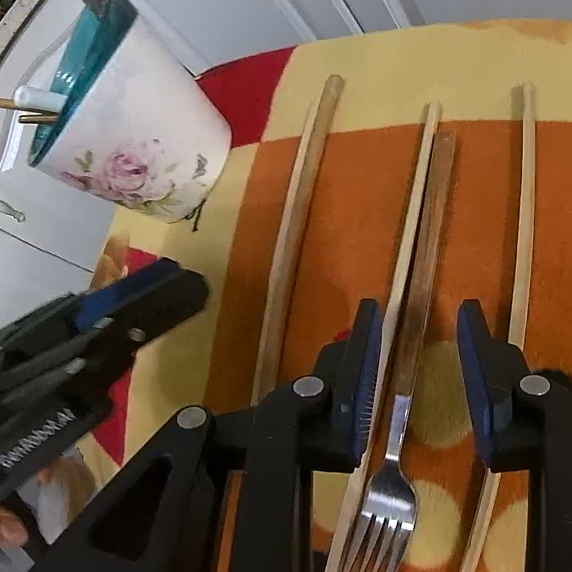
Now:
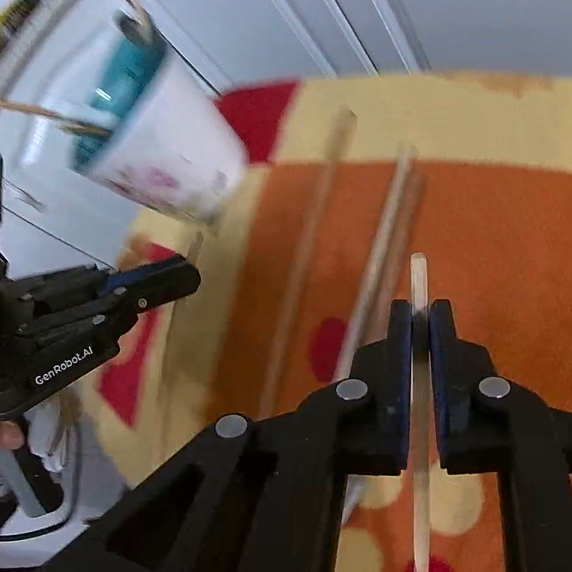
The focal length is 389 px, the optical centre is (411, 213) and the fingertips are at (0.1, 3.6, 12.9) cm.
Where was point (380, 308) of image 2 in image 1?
[418, 302]
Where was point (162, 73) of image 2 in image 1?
[127, 40]
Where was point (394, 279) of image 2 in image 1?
[435, 271]
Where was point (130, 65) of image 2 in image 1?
[94, 40]
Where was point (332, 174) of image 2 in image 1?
[342, 147]
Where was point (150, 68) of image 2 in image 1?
[114, 36]
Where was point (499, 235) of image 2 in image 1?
[565, 207]
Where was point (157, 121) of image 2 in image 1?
[121, 97]
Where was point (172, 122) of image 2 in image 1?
[139, 98]
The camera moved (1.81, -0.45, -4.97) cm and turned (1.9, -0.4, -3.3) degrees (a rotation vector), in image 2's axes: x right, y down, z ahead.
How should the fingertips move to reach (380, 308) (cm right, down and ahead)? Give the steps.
In image 1: (418, 302)
Lens distortion: small
Corrected for the turn = (418, 302) rotated by (-1.9, 0.4, 3.3) degrees = (415, 316)
Disparity in x = 415 - 380 = 35 px
Pixels from centre = 415 - 411 = 4 px
Depth = (focal length * move right - pixels from centre * move ahead) / disparity = (389 * 1.81 - 4 * (-4.97)) / 35 = (704.09 - (-19.88)) / 35 = 723.97 / 35 = 20.7 cm
Right of the camera = (x - centre x) * depth / focal length = (380 - 411) * 20.7 / 389 = -1.6 cm
Down from the camera = (y - centre y) * depth / focal length = (308 - 213) * 20.7 / 389 = 5.1 cm
Offset = (right, down, depth) - fingertips = (-1.6, 5.1, 20.7) - (0.1, 3.6, 12.9) = (-1.7, 1.5, 7.8) cm
If I closed now, would that point be between the fingertips? no
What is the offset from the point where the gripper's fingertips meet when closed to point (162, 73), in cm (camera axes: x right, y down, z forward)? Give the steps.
In image 1: (127, 40)
Lens distortion: too large to triangulate
Depth by eye ~ 20.3 cm
Right of the camera ~ -16.2 cm
Down from the camera ~ -9.1 cm
Offset = (right, down, depth) - fingertips = (-16.2, -9.1, 20.3) - (0.1, 3.6, 12.9) = (-16.3, -12.7, 7.4) cm
If I closed now, would that point be between the fingertips? no
